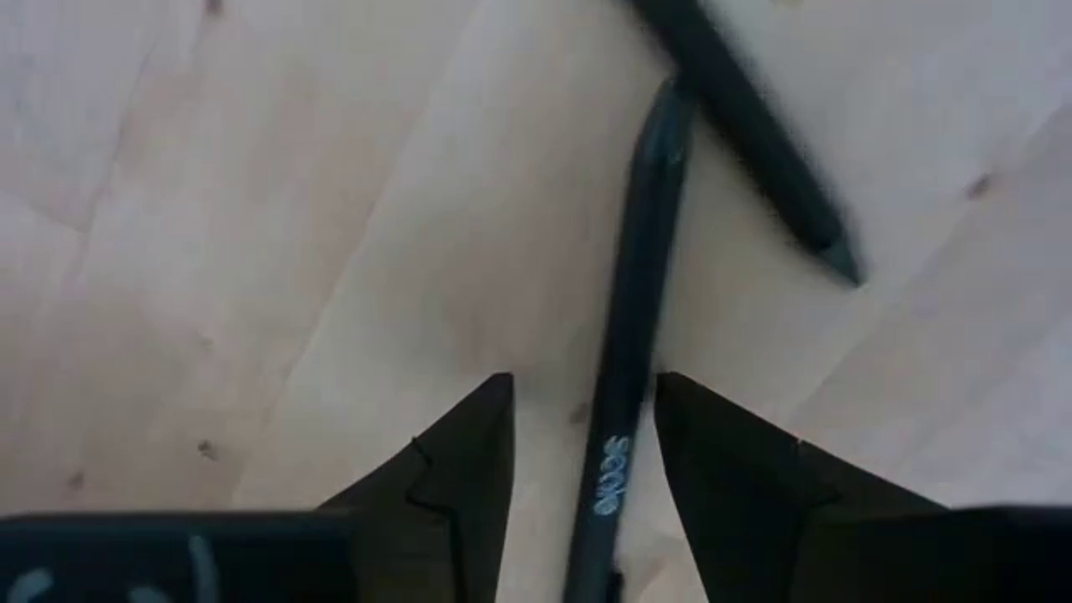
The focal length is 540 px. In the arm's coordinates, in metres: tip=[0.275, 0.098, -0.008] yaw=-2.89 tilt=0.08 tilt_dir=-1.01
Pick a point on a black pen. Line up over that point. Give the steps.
Black pen: at (660, 156)
Spot straight below the gripper: (590, 401)
Offset right in the picture ~ 0.010 m
Offset up in the picture ~ 0.048 m
Picture right, in the arm's axes = (cos(yaw), sin(yaw)) = (cos(-2.89), sin(-2.89)) = (-0.969, -0.249)
Picture up, in the arm's axes = (-sin(yaw), cos(yaw)) = (0.249, -0.969)
Move = offset right * picture right + offset up * picture up = 0.010 * (-0.969, -0.249) + 0.048 * (0.249, -0.969) = (0.002, -0.049) m
Target = tip + move = (0.275, 0.098) + (0.002, -0.049) = (0.277, 0.049) m
Length of the move = sqrt(0.002**2 + (-0.049)**2) = 0.049 m
Lined up to begin with (within 0.02 m)? 0.049 >= 0.02, so no
